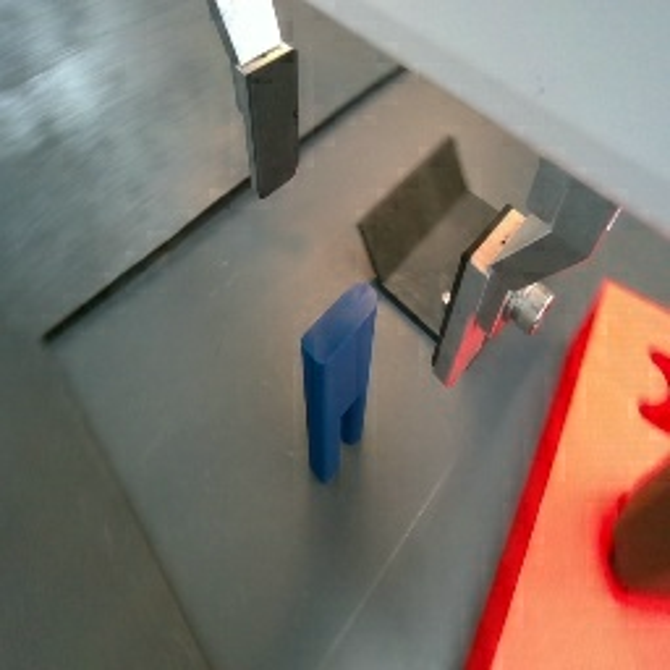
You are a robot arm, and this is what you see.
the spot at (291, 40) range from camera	39.2 cm
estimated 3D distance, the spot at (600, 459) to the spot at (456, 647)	10.3 cm
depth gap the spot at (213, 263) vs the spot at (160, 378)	4.9 cm
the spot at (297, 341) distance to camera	30.0 cm
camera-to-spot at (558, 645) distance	16.8 cm
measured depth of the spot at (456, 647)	21.1 cm
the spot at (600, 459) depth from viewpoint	20.4 cm
